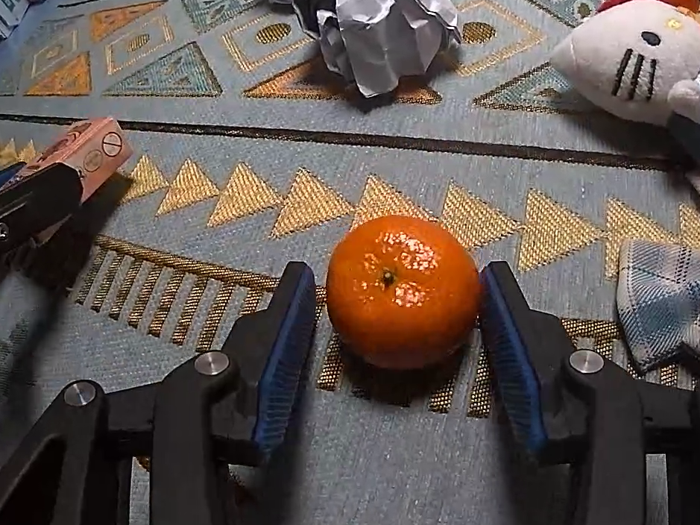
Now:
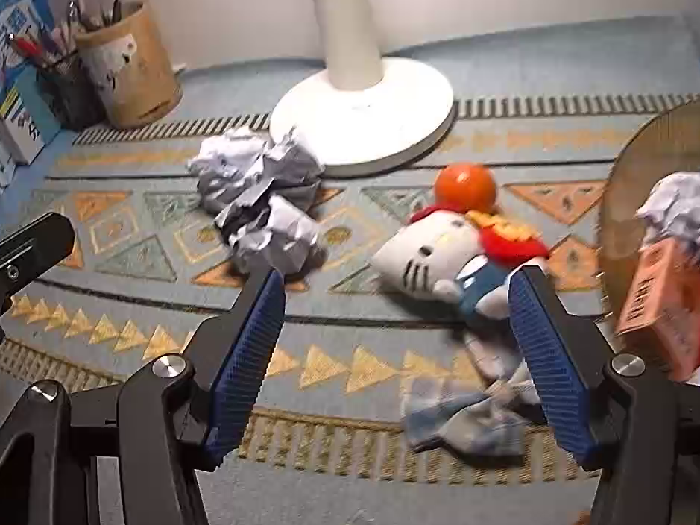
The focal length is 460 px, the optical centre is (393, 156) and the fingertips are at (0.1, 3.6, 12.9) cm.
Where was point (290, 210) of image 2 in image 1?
out of view
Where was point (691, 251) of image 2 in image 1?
out of view
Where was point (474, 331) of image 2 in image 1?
out of view
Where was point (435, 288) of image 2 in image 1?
[673, 95]
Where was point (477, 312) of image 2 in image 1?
out of view
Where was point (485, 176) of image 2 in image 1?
out of view
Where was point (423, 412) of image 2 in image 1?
[658, 301]
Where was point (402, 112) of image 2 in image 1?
out of view
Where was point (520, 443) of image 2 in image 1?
out of view
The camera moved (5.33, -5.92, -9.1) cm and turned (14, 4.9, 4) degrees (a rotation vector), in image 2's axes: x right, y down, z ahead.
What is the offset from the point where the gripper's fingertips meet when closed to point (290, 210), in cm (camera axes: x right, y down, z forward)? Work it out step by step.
Match in image 1: out of view, so can't triangulate
Depth by eye ~ 26.5 cm
Right of the camera ~ -6.1 cm
Down from the camera ~ 3.2 cm
From the fingertips = (right, down, depth) - fingertips = (-6.1, 3.2, 26.5) - (0.1, 3.6, 12.9) = (-6.2, -0.4, 13.6) cm
Would closing now pinch that exact spot? no
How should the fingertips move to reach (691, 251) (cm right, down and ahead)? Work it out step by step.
Match in image 1: out of view, so can't triangulate
Depth by eye ~ 18.4 cm
Right of the camera ~ 14.3 cm
Down from the camera ~ 4.6 cm
From the fingertips = (right, down, depth) - fingertips = (14.3, 4.6, 18.4) - (0.1, 3.6, 12.9) = (14.2, 1.0, 5.5) cm
Would closing now pinch that exact spot? no
